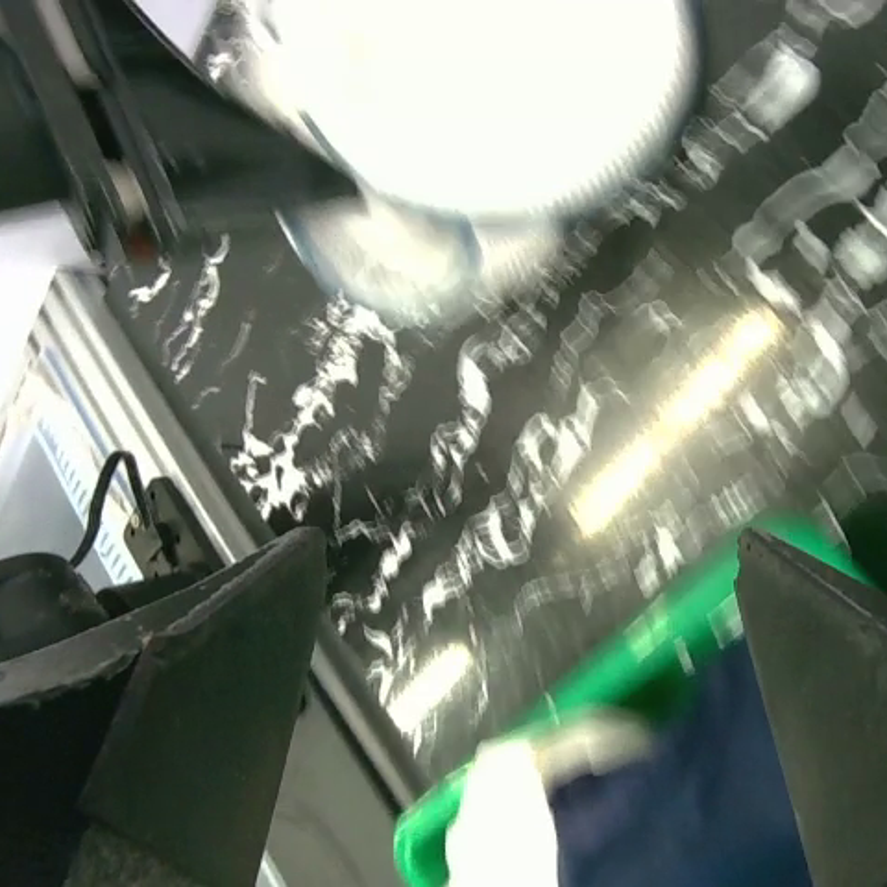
With respect to the fingers, the navy garment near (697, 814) is located on the right.
The navy garment appears at a camera distance of 0.232 m.
